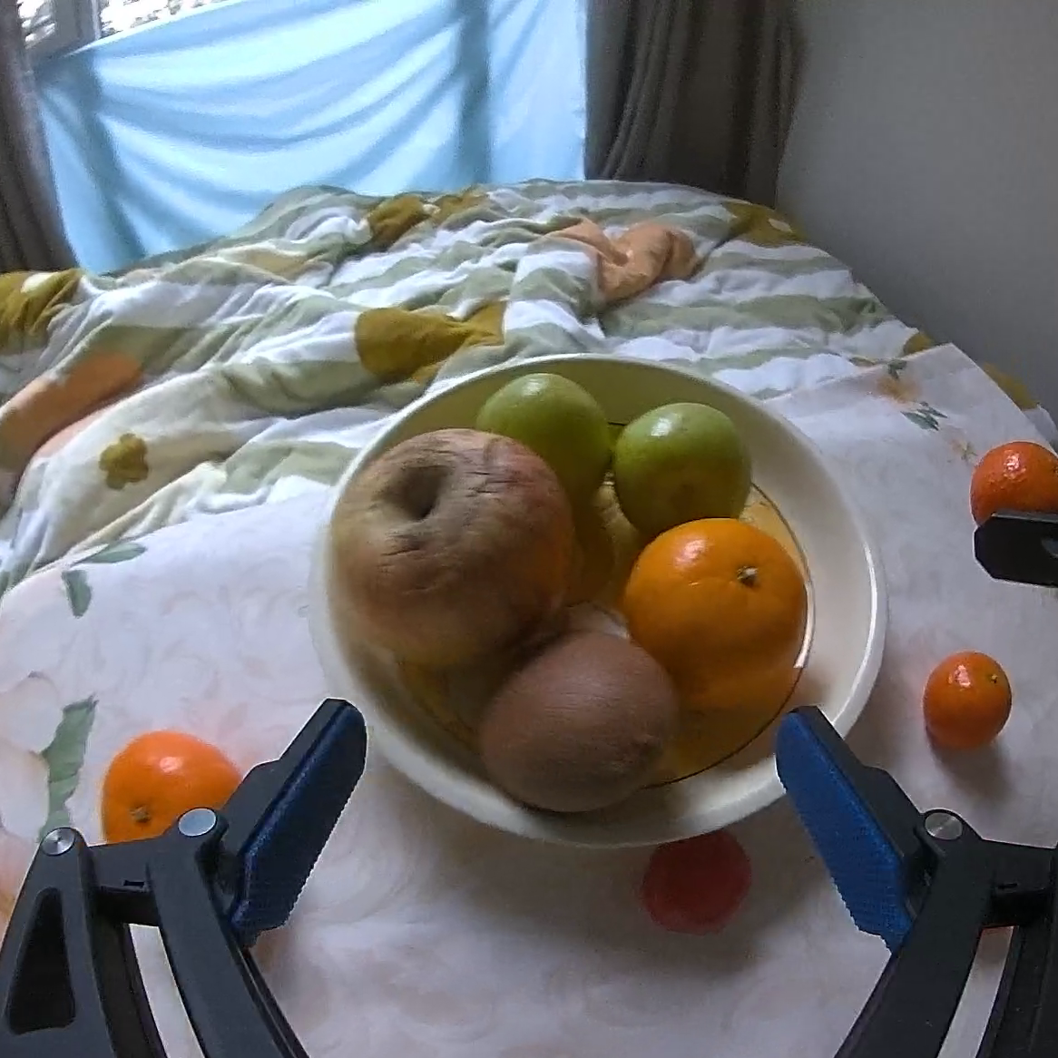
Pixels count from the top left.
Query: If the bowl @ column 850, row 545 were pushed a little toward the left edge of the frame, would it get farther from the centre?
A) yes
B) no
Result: B
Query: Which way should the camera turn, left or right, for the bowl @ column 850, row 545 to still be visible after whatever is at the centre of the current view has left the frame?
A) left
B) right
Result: B
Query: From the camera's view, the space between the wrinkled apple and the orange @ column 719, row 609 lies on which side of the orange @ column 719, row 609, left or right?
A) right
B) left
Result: B
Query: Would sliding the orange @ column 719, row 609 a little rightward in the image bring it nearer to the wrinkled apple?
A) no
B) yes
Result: A
